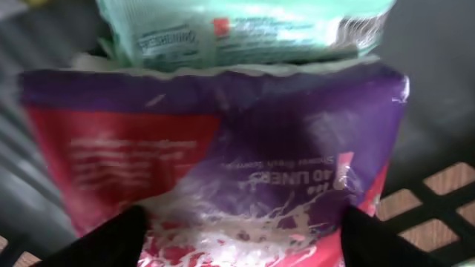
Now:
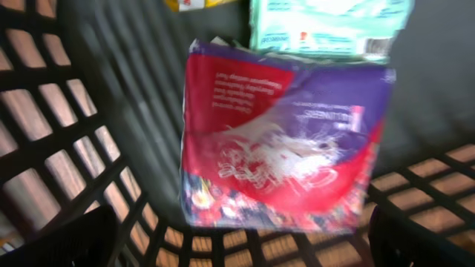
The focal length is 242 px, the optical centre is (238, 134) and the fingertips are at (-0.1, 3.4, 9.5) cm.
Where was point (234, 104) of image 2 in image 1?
[116, 181]
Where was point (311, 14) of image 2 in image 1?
out of view
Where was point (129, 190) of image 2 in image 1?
out of view
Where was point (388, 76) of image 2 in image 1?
[402, 92]
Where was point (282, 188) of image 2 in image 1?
out of view
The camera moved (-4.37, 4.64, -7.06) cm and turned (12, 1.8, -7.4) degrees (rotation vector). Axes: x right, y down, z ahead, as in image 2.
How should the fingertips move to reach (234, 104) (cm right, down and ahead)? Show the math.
Match in image 1: (116, 181)
Lens distortion: small
Corrected for the turn = (116, 181) rotated by (-12, -1.8, 7.4) degrees = (90, 219)
Parallax in x = 90 - 234 = -144 px
Pixels from centre = 90 - 238 = -148 px
Depth = (focal length · move right - pixels from centre · move ahead) / parallax = (242 · (-4.37) - (-148) · (-7.06)) / (-144) = (-1057.54 - 1044.88) / (-144) = -2102.42 / (-144) = 14.6 cm
Right of the camera = (x - centre x) · depth / focal length = (234 - 238) · 14.6 / 242 = -0.2 cm
Down from the camera = (y - centre y) · depth / focal length = (104 - 134) · 14.6 / 242 = -1.8 cm
Offset = (right, down, depth) - fingertips = (-0.2, -1.8, 14.6) - (-0.1, 3.4, 9.5) = (-0.1, -5.2, 5.1) cm
Is that point where the fingertips would close? no
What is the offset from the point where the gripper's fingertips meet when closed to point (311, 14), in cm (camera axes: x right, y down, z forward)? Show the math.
Match in image 1: out of view, so can't triangulate
Depth ≈ 15.2 cm
Right of the camera = (x - centre x) · depth / focal length = (311 - 238) · 15.2 / 242 = 4.6 cm
Down from the camera = (y - centre y) · depth / focal length = (14 - 134) · 15.2 / 242 = -7.5 cm
Offset = (right, down, depth) - fingertips = (4.6, -7.5, 15.2) - (-0.1, 3.4, 9.5) = (4.7, -10.9, 5.7) cm
Is that point where the fingertips would close? no
